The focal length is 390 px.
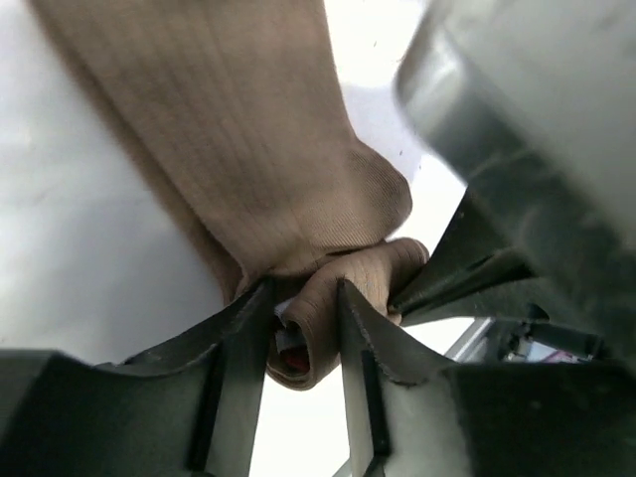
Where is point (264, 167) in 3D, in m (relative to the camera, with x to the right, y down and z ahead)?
(-0.018, -0.025, 0.132)

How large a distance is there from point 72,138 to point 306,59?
0.080 m

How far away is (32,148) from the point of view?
91 millimetres

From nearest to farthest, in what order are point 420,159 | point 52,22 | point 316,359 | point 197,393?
point 197,393 < point 52,22 < point 316,359 < point 420,159

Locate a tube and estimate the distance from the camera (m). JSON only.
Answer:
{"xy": [317, 333], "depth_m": 0.135}

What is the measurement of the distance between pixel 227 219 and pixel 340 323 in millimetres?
53

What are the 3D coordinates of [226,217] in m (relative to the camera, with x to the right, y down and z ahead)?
(-0.029, -0.008, 0.126)

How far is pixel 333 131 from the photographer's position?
0.507 ft

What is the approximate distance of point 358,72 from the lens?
0.538 feet

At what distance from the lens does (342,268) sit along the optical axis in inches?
5.93

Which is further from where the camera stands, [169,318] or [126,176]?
[169,318]

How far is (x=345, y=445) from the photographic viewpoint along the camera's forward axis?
0.763ft

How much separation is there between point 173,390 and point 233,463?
0.163 ft

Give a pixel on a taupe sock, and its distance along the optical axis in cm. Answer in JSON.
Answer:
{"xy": [229, 128], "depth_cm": 12.0}

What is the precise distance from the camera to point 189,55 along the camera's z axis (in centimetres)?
10.6

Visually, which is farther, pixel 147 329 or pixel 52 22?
pixel 147 329

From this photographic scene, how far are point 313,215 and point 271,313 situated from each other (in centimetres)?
4.0

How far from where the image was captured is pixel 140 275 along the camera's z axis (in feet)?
0.386

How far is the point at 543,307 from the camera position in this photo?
10.7cm
